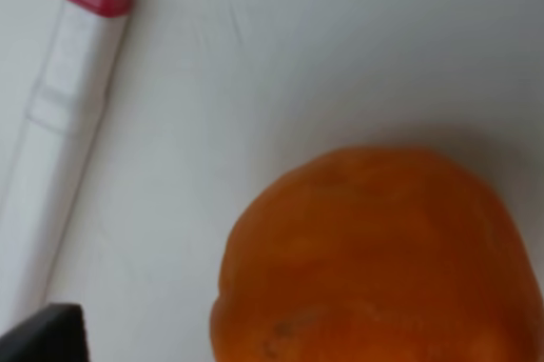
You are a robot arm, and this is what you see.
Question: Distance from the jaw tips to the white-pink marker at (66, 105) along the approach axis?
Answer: 59 mm

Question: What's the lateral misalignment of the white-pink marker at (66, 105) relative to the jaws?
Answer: left by 64 mm

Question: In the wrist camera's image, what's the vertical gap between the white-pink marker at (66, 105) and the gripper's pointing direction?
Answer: up by 26 mm

